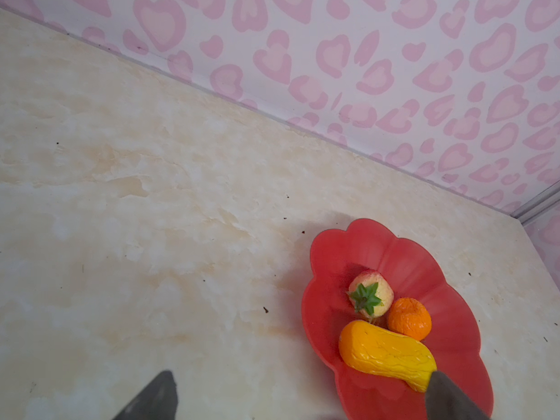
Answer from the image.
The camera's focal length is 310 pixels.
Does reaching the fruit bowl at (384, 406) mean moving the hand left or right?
It's right for the fruit bowl at (384, 406).
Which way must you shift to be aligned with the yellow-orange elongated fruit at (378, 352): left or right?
Right.
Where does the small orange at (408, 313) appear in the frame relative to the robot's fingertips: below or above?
In the frame, the small orange at (408, 313) is above the robot's fingertips.
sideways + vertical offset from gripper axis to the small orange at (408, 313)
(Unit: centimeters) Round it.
Go 13 centimeters to the right and 18 centimeters down.
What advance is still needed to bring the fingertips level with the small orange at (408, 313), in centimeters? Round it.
Approx. 21 centimeters.
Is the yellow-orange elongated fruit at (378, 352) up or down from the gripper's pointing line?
Move down.
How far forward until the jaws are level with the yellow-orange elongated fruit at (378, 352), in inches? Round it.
6 inches from the fingertips.
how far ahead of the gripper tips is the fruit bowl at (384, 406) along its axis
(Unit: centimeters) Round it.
It's 14 centimeters.
